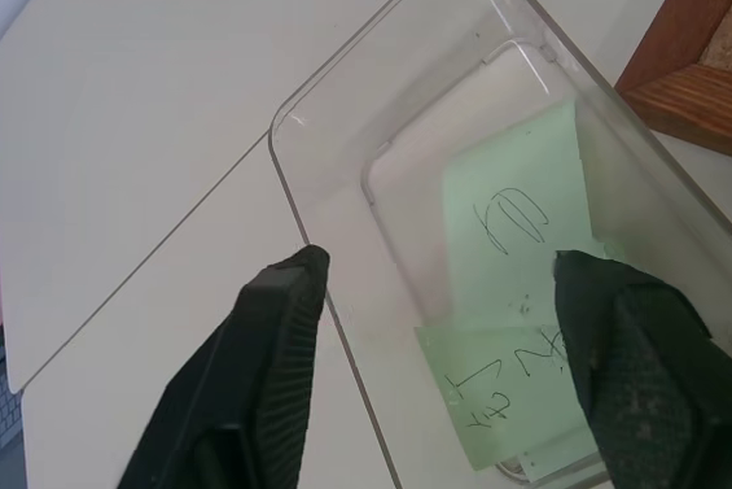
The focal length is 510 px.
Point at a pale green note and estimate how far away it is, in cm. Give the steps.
Pixel: (504, 380)
Edge pixels: (487, 330), (521, 451)
Size in pixels = √((521 − 487)² + (451 − 330)²) = 126 px
True size ≈ 3.8 cm
Depth = focal length × true size / size in pixels = 510 × 3.8 / 126 = 15.4 cm
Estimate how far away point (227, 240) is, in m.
0.28
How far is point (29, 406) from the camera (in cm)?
37.1
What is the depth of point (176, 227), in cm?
31.0
